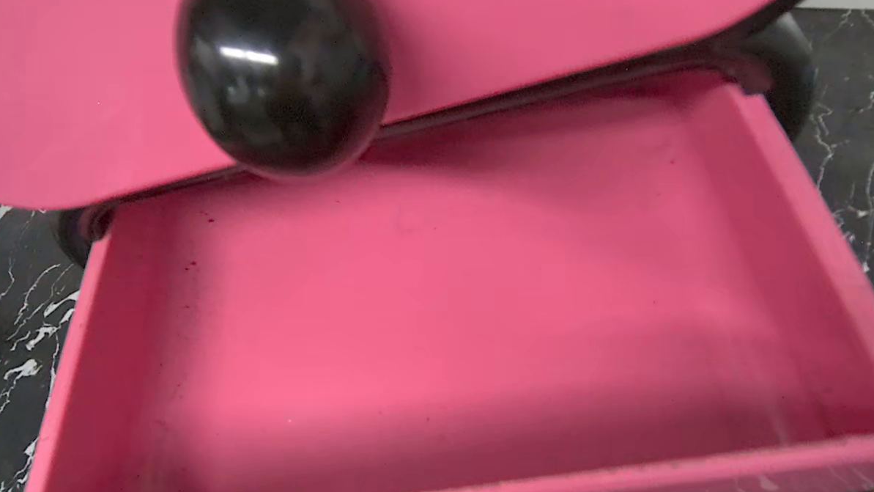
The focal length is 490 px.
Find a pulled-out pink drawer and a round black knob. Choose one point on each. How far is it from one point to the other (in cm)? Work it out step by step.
Pulled-out pink drawer: at (557, 325), depth ≈ 12.4 cm
Round black knob: at (283, 61), depth ≈ 6.9 cm
Difference in the image plane ≈ 6.4 cm
Depth difference = 12.4 − 6.9 = 5.5 cm
Total distance = √(difference in the image plane² + depth difference²) = √(6.4² + 5.5²) = 8.4 cm
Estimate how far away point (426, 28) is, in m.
0.084
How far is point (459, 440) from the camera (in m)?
0.119
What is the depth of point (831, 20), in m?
0.238
